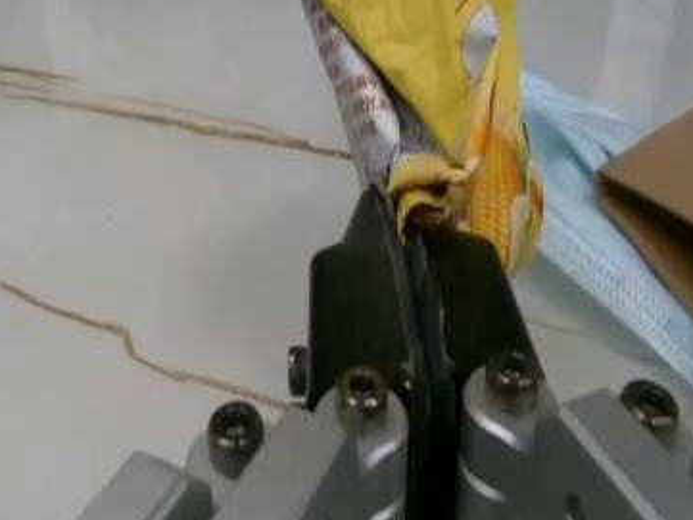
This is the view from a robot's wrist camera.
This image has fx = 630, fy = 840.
Give me the difference in range between the point at [588, 27] and the point at [617, 369], the first being farther. Reply in plain English.
Answer: Around 6.2 in deeper.
Depth reading at the pale blue face mask near [619, 236]? Reply in plain English.
Answer: Looks like 7.0 in.
In three-dimensional space, how far apart are the point at [501, 192] and the pale blue face mask near [619, 236]? Reply in plain English.
Answer: I'd say 2.7 in.
I'd like the distance from the camera to the point at [229, 225]. Reply in plain English.
Answer: Roughly 7.6 in from the viewpoint.
depth from camera for the point at [501, 192]
Reply in plain English.
Answer: Roughly 5.0 in from the viewpoint.
